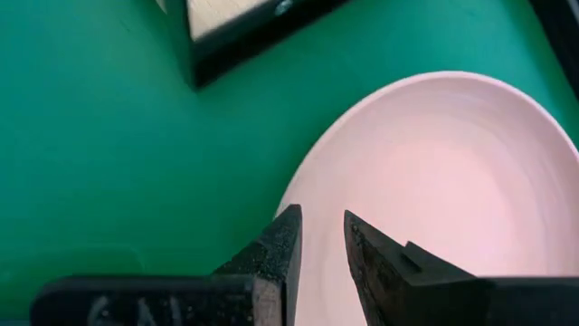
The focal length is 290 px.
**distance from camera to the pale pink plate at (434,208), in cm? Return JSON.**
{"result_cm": 14.3}

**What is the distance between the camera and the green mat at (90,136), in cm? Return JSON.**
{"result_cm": 11.1}

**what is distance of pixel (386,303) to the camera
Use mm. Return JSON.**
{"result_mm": 67}

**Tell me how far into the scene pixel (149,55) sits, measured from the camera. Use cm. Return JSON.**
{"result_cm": 11.8}

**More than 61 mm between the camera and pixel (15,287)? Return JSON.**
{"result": true}

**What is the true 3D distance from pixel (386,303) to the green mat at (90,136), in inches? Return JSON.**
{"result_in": 4.6}

